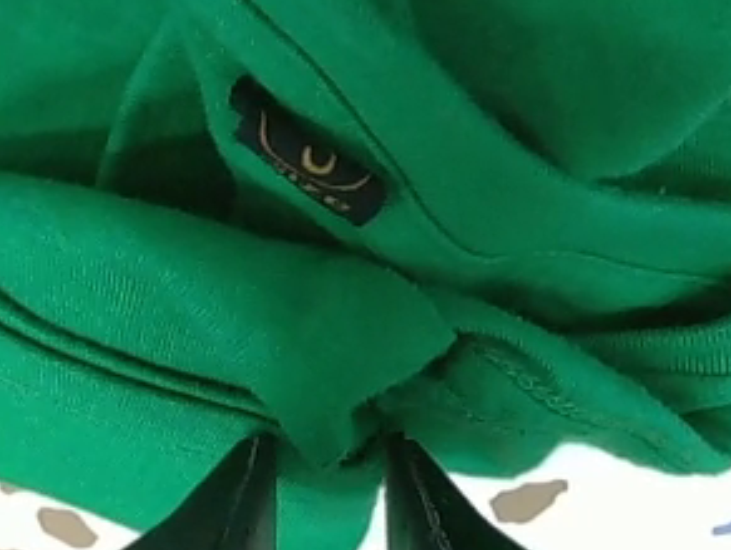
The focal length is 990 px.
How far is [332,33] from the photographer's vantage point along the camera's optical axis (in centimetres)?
8.1

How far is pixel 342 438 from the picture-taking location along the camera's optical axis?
13.5cm

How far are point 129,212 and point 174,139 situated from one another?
1.2 centimetres

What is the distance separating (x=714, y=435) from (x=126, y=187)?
98 millimetres

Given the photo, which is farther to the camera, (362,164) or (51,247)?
(51,247)

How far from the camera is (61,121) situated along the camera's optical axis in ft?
0.448

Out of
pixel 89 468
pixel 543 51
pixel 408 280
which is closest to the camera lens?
pixel 543 51

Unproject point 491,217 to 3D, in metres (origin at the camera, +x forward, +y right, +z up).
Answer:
(0.104, 0.013, 0.006)

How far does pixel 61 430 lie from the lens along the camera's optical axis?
0.158 meters

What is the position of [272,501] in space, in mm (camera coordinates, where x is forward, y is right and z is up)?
(144, -14, -33)

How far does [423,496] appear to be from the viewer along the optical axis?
11.5cm

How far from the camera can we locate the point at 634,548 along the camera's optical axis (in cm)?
21.4

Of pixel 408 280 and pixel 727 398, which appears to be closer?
pixel 408 280

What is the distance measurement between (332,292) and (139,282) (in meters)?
0.026

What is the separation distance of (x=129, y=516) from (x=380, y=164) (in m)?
0.107

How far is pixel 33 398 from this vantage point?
15.2 cm

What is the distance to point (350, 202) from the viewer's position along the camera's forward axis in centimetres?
10.1

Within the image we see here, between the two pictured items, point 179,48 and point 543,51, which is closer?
point 543,51

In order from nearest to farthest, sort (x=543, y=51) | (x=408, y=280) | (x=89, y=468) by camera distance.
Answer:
(x=543, y=51) < (x=408, y=280) < (x=89, y=468)

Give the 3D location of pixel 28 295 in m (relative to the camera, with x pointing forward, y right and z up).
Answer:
(0.135, -0.046, -0.003)

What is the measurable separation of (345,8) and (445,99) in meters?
0.013

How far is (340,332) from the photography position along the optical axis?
0.399 feet

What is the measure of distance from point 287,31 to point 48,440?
4.10 inches
